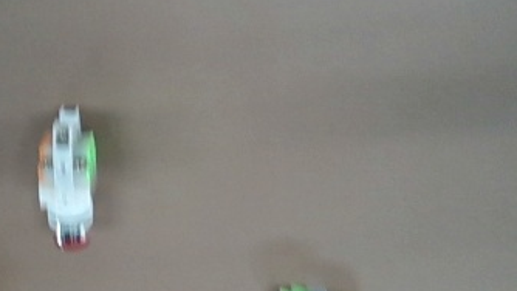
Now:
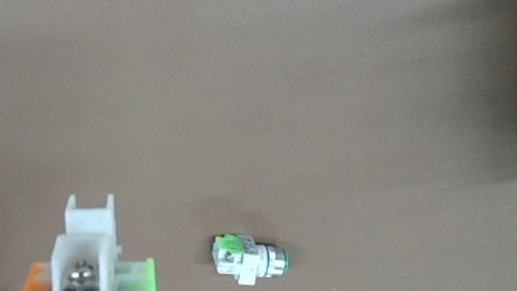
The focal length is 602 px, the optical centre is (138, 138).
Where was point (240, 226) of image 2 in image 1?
[312, 278]
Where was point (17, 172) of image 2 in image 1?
[20, 196]
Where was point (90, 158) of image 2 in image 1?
[120, 184]
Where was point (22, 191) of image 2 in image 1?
[26, 220]
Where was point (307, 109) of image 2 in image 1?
[425, 134]
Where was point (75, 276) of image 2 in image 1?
out of view
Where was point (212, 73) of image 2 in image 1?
[299, 80]
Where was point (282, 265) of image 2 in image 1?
out of view
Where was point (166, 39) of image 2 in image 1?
[238, 29]
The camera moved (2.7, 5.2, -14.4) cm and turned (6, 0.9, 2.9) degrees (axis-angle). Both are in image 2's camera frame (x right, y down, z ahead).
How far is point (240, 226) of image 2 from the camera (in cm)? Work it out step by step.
In image 1: (312, 278)
Lens distortion: small
Corrected for the turn = (312, 278) rotated by (-6, -0.9, -2.9) degrees = (315, 336)
Shift in y = 336 - 226 = 110 px
Pixels from centre = 336 - 138 = 198 px
Depth = (focal length × move down - pixels from centre × move ahead) / shift = (602 × 5.2 - 198 × (-14.4)) / 110 = (3130.4 - (-2851.2)) / 110 = 5981.6 / 110 = 54.4 cm
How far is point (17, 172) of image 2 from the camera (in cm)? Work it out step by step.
In image 1: (20, 196)
Lens distortion: small
Corrected for the turn = (20, 196) rotated by (-6, -0.9, -2.9) degrees = (13, 267)
Shift in y = 267 - 172 = 95 px
Pixels from centre = 267 - 138 = 129 px
Depth = (focal length × move down - pixels from centre × move ahead) / shift = (602 × 5.2 - 129 × (-14.4)) / 95 = (3130.4 - (-1857.6)) / 95 = 4988 / 95 = 52.5 cm
